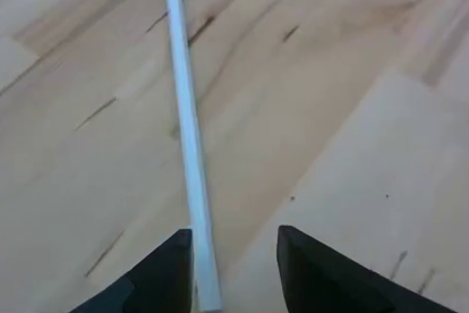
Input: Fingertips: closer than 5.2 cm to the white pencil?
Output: Yes
